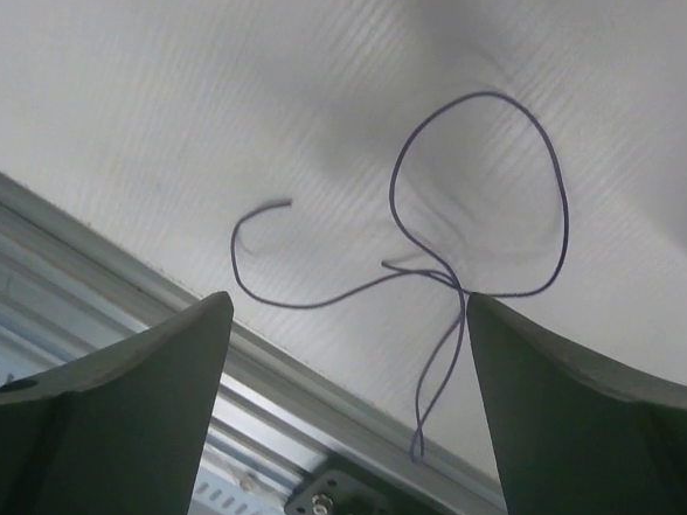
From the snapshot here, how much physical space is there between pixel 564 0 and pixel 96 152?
217 mm

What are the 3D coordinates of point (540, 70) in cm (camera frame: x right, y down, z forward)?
(7.9, -7.6, 17.9)

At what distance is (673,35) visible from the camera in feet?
0.55

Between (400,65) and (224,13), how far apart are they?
0.07m

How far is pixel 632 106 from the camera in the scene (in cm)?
18.0

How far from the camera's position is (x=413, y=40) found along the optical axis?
0.18m

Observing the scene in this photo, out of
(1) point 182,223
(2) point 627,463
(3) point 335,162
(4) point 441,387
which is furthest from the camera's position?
(4) point 441,387

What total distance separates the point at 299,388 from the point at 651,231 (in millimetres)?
205

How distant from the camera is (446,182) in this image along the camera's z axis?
20.5 cm

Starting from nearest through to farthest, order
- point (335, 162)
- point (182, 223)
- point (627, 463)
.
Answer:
point (627, 463)
point (335, 162)
point (182, 223)

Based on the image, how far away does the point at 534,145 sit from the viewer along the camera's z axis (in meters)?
0.19

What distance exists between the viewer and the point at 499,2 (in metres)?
0.17

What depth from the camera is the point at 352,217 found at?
22.0 centimetres

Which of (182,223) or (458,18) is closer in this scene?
(458,18)

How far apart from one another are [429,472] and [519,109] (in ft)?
0.76

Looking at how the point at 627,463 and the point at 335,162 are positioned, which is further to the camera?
the point at 335,162

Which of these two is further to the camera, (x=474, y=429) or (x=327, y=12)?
(x=474, y=429)

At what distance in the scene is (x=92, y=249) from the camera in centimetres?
25.0

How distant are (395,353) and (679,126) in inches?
6.67

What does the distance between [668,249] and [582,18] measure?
0.11m

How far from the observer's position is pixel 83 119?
0.703ft

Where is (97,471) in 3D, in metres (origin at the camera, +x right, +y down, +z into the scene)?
(-0.040, 0.035, 0.075)

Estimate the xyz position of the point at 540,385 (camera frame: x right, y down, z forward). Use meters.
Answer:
(0.041, 0.026, 0.093)
